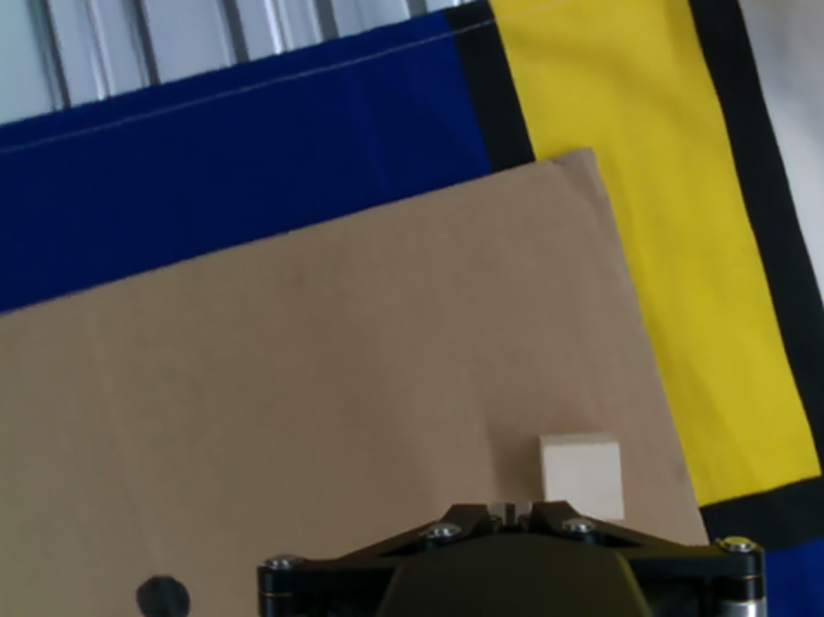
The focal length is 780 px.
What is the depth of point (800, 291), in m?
0.34
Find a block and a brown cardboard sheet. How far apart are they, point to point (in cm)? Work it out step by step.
Block: at (581, 474), depth ≈ 31.0 cm
Brown cardboard sheet: at (303, 412), depth ≈ 33.6 cm
Difference across the image ≈ 12.0 cm
Depth difference = 33.6 - 31.0 = 2.6 cm
Total distance = √(difference across the image² + depth difference²) = √(12.0² + 2.6²) = 12.3 cm
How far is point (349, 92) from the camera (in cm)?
34.1
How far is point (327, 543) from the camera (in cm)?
33.7
